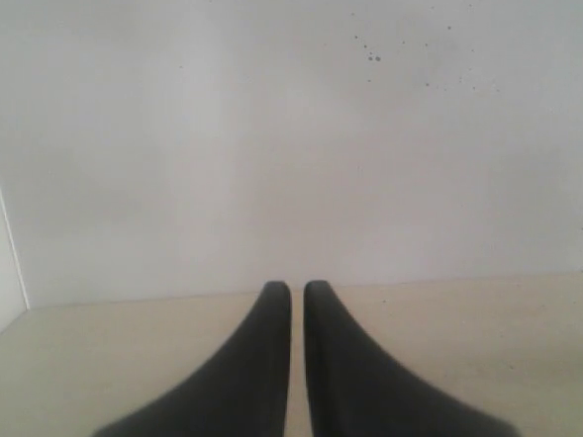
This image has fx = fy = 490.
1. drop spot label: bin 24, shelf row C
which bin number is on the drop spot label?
The label says bin 24.
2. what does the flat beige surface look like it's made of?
It looks like pale wood or a wood-look laminate.
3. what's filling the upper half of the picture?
a plain white wall or panel
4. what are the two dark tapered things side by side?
gripper fingers
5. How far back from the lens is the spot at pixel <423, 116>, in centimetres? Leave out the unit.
60.2
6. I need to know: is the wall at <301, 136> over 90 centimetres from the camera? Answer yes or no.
no
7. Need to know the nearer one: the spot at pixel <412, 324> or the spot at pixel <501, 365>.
spot at pixel <501, 365>
